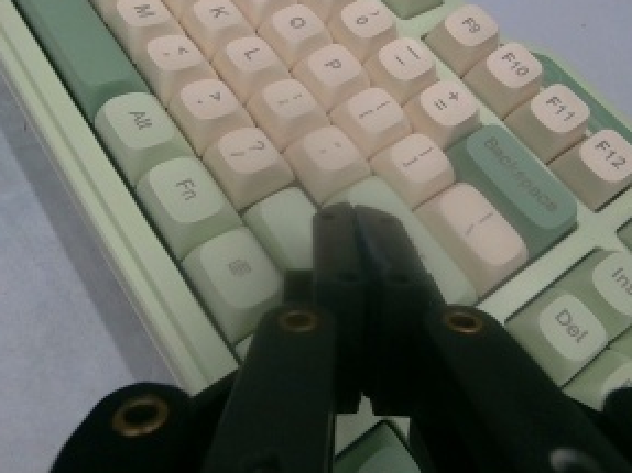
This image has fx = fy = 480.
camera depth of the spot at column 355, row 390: 3.1 inches.
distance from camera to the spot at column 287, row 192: 4.5 inches.
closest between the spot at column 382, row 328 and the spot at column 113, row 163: The spot at column 382, row 328.
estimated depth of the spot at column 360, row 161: 4.9 inches.
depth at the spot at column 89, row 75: 4.8 inches.
